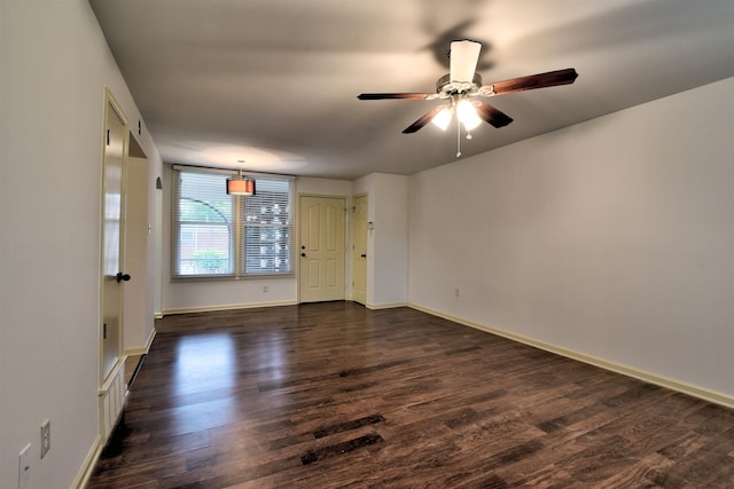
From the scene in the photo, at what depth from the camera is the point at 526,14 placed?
67.2 inches

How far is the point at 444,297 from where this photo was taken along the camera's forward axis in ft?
16.8

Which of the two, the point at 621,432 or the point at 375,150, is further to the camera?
the point at 375,150

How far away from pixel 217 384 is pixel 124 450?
0.89 meters

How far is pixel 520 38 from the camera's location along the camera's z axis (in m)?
1.91

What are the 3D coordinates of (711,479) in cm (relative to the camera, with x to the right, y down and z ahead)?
(178, 122, 169)

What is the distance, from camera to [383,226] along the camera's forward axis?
19.0 ft

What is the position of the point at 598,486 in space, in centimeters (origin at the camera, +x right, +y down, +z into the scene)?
(116, 121, 163)

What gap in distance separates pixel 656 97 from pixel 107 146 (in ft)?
13.5

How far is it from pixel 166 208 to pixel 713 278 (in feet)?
21.1

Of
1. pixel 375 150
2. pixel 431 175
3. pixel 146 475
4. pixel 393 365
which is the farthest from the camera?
pixel 431 175

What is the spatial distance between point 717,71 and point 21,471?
4.33 m

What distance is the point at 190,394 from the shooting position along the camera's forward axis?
256cm

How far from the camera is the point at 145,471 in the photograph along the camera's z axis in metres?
1.71

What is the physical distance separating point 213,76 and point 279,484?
2613 millimetres

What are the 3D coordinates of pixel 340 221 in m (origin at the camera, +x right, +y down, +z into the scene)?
(-0.53, -0.45, 6.45)

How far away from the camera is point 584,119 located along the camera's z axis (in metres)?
3.22

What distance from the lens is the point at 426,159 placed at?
189 inches

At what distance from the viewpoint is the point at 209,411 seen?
2311 mm

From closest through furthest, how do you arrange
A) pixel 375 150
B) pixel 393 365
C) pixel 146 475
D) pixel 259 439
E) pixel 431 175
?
pixel 146 475 < pixel 259 439 < pixel 393 365 < pixel 375 150 < pixel 431 175

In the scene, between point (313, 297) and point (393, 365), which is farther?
point (313, 297)

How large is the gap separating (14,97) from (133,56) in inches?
53.4

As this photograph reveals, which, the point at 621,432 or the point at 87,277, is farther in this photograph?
the point at 621,432
